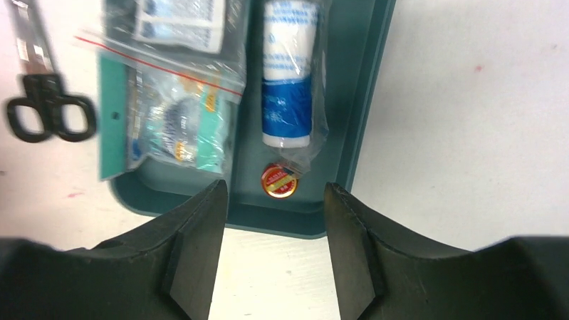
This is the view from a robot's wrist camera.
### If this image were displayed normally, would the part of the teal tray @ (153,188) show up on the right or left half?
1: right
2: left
2

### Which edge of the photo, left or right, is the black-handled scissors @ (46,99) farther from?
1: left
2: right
2

